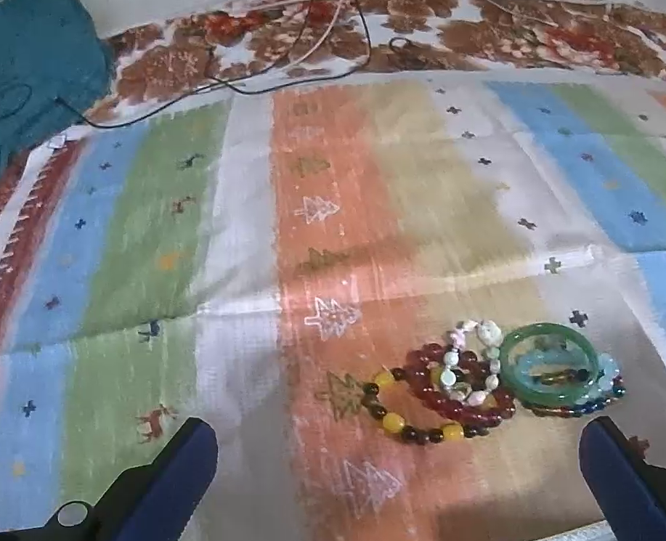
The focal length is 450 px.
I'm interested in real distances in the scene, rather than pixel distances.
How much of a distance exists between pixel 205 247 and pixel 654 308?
0.403m

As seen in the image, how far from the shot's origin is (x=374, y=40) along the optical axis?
0.710 meters

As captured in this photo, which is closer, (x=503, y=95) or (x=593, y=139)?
(x=593, y=139)

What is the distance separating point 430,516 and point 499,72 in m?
0.656

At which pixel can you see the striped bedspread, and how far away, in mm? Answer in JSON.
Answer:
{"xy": [136, 271], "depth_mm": 388}

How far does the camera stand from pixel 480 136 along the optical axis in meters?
0.498

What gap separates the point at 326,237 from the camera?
39.7cm

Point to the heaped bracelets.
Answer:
[492, 383]

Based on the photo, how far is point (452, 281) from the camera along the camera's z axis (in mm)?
350

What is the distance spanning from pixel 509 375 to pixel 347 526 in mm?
147

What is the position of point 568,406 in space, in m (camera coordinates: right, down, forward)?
(0.159, 0.093, 0.264)

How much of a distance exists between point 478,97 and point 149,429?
564mm

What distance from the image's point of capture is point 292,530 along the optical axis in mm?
225

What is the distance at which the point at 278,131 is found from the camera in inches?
20.64

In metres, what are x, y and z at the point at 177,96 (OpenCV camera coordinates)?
(-0.251, -0.272, 0.638)

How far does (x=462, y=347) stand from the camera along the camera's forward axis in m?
0.303

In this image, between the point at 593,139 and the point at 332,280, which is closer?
the point at 332,280

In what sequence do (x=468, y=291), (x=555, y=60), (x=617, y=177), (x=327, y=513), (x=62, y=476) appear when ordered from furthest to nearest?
(x=555, y=60) > (x=617, y=177) > (x=468, y=291) > (x=62, y=476) > (x=327, y=513)

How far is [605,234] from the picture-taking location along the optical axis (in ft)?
1.221
